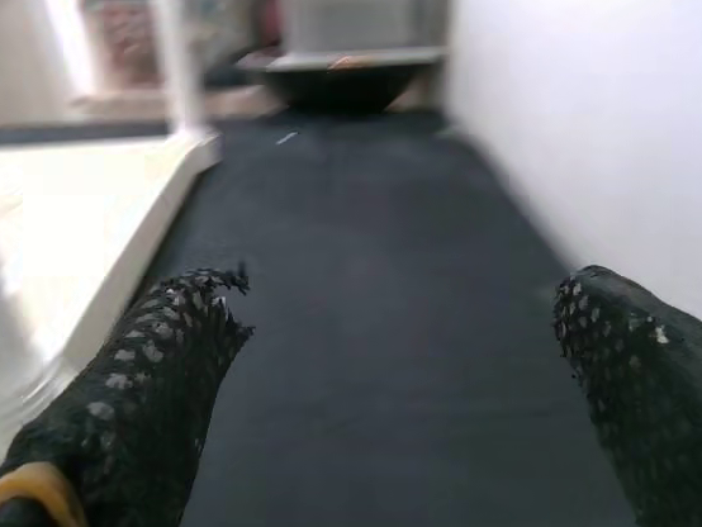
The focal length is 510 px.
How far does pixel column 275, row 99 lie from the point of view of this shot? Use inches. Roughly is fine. 36 inches
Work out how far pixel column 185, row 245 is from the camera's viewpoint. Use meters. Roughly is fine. 0.49 meters
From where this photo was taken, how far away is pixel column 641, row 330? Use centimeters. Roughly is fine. 8 centimeters
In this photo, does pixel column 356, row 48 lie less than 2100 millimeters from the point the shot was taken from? yes
